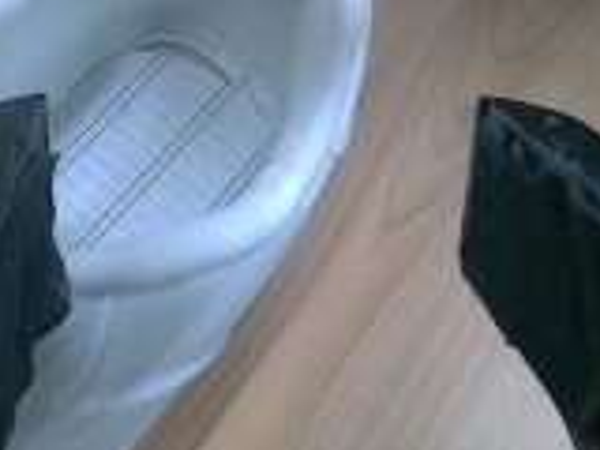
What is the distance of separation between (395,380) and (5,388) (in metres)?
0.157

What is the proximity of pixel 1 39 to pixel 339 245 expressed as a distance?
0.115 metres

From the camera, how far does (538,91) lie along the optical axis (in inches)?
10.88

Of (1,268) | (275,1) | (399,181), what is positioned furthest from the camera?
(399,181)

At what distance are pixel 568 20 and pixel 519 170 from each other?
21.4 cm

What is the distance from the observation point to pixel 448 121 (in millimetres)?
261

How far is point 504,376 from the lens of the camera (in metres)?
0.240

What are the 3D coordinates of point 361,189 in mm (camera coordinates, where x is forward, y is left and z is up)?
(244, -17, 11)

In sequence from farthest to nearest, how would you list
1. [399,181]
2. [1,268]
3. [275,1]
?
[399,181], [275,1], [1,268]

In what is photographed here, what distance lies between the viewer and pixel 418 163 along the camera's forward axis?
0.253 meters

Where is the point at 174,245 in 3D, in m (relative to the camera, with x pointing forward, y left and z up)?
(0.138, 0.022, -0.003)

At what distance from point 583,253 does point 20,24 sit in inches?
4.66

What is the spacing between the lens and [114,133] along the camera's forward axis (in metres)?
0.203

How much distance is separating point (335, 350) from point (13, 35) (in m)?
0.120

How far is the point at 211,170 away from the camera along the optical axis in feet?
0.684

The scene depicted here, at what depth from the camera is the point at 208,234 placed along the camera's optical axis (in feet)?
0.463

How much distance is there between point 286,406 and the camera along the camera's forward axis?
0.217m

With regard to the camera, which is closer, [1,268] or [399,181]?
[1,268]

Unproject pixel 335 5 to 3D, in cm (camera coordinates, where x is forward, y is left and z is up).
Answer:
(14.9, -0.6, 4.0)

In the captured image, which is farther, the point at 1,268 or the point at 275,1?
the point at 275,1

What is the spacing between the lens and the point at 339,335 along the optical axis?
227 millimetres
